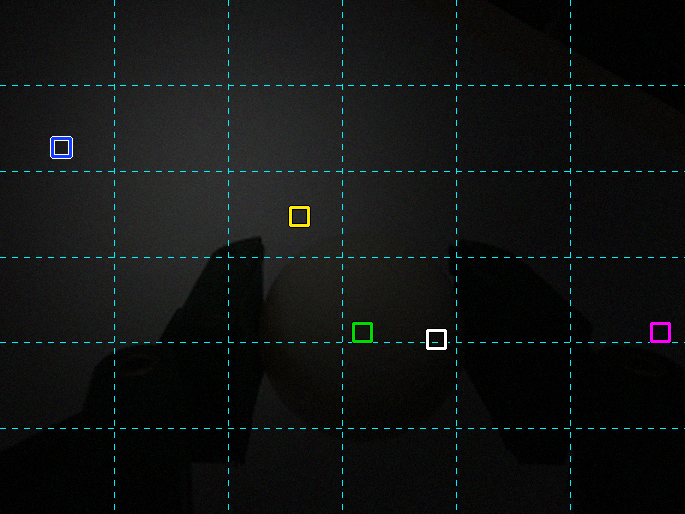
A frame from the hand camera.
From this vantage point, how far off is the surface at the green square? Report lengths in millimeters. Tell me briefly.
Approximately 80 millimetres.

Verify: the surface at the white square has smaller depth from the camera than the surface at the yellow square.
Yes.

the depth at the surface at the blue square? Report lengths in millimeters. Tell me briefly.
I'd estimate 227 millimetres.

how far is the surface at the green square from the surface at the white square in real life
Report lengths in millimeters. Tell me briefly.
Close to 13 millimetres.

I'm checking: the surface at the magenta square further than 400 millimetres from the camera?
No.

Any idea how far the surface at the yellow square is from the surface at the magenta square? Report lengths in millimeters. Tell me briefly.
Best guess: 176 millimetres.

